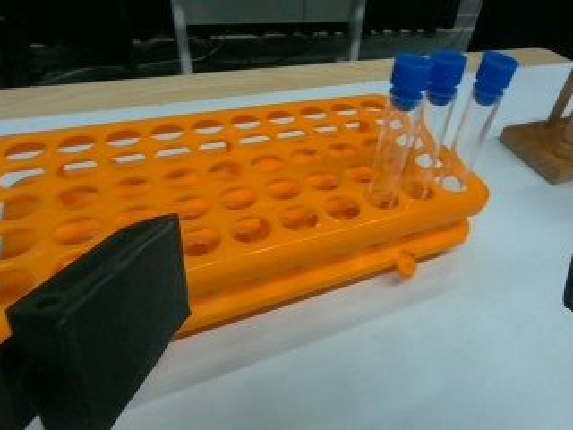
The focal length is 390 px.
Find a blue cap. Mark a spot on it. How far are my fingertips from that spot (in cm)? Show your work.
Where the fingertips would meet: at (371, 241), depth ~ 11.4 cm
Blue cap: at (498, 67), depth ~ 16.6 cm
Forward = object depth - fingertip depth = 16.6 - 11.4 = 5.2 cm
Right of the fingertips ~ 5.9 cm
Down from the fingertips ~ -7.1 cm
Distance = sqrt(forward**2 + right**2 + down**2) = sqrt(5.2**2 + 5.9**2 + (-7.1)**2) = 10.6 cm
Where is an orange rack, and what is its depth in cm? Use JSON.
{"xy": [258, 171], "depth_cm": 20.3}
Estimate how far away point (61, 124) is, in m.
0.294
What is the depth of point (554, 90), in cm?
45.4
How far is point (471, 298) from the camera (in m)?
0.219
